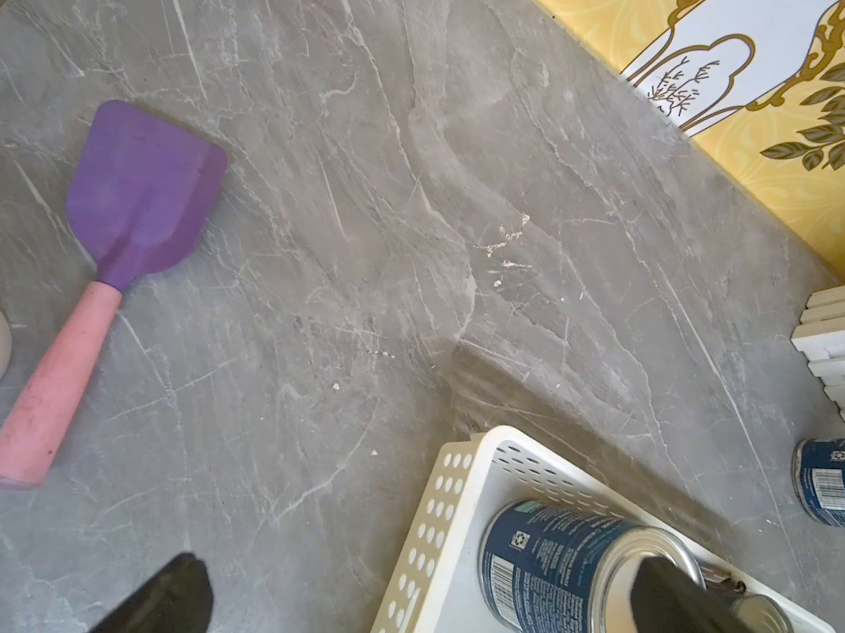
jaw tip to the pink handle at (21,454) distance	21.6 cm
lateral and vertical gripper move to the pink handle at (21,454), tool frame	18.3 cm to the left, then 5.6 cm down
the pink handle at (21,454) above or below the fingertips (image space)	above
